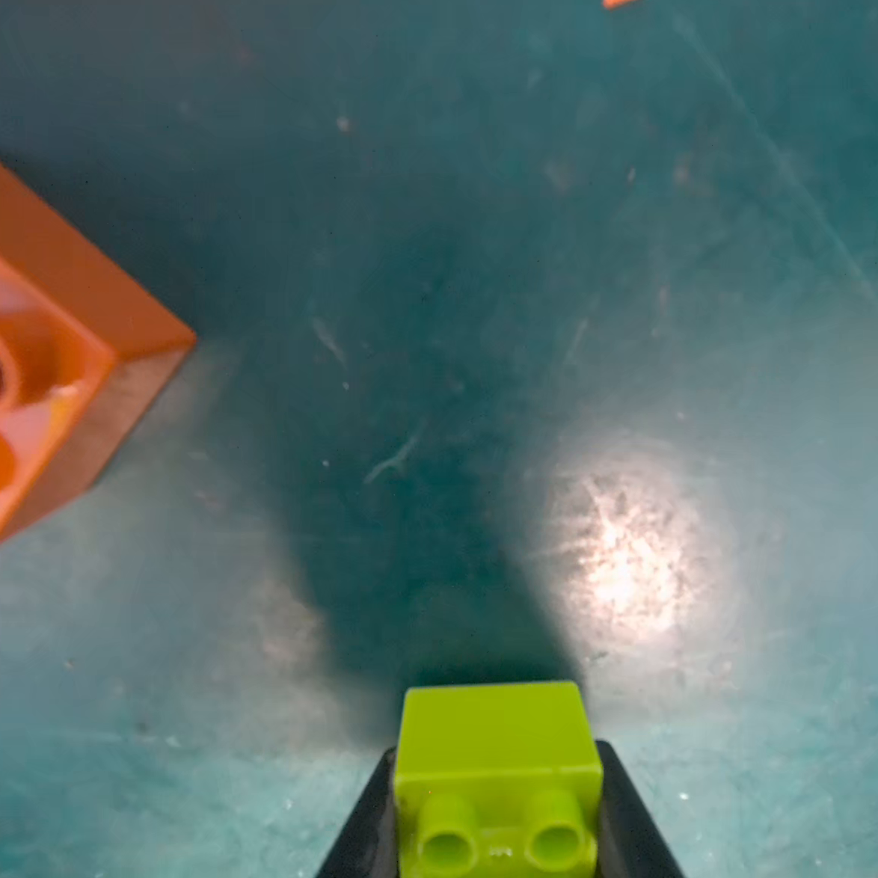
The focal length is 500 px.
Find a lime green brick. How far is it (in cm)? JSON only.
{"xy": [496, 758], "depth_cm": 7.6}
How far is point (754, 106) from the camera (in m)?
0.065
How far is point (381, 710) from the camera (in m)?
0.095
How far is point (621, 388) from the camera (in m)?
0.077
